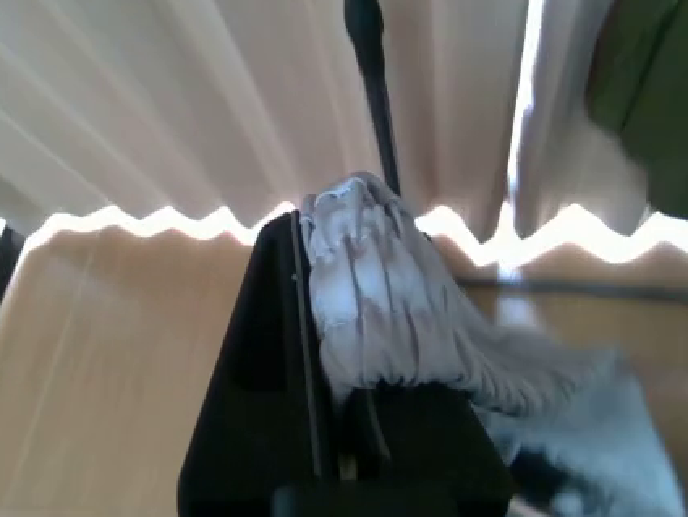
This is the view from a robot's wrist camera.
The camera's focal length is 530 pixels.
Q: So which is further, the surface at (33, 342) or the surface at (301, 68)?
A: surface at (33, 342)
Q: Looking at this photo, what's the depth of the surface at (114, 336)? [cm] Just the number.
A: 138
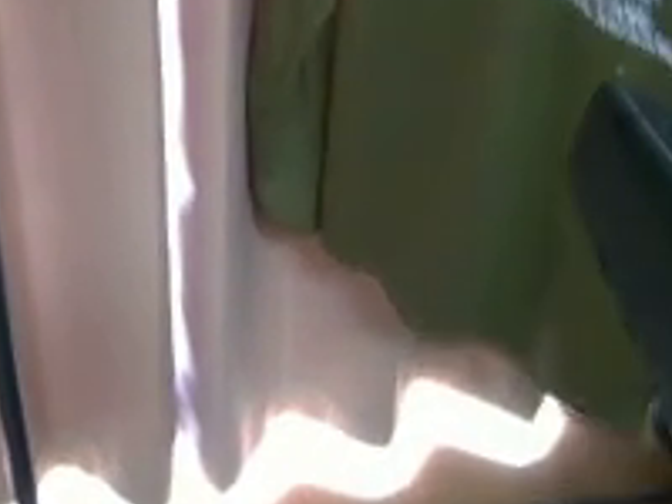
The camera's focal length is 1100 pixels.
Q: So which is further, the surface at (361, 72) or the surface at (290, 351)?
A: surface at (290, 351)
Q: Looking at this photo, what's the depth of the surface at (357, 159)? [cm] Just the number.
A: 88
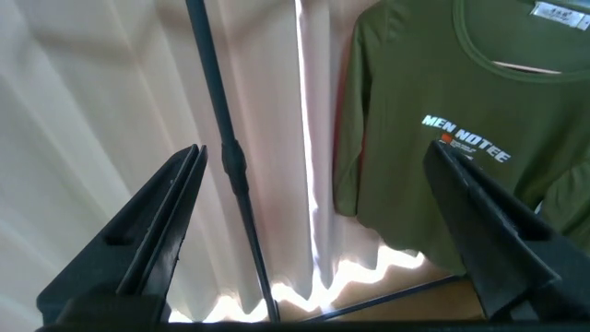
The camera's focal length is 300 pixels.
Q: So which is further, the surface at (391, 202) or the surface at (196, 294)?
A: surface at (196, 294)
Q: Looking at this photo, what's the depth of the surface at (178, 103)? [cm] Just the number.
A: 56
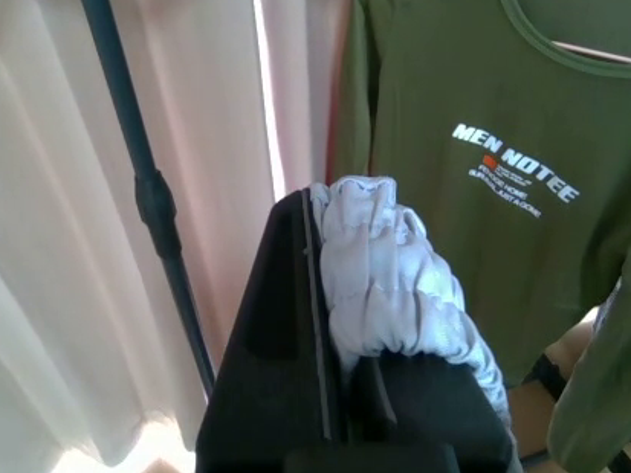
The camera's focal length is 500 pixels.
Q: So which is further, the surface at (535, 450) or the surface at (43, 246)?
A: surface at (535, 450)
Q: Looking at this photo, what's the depth of the surface at (315, 3)? [cm] Just the number.
A: 56
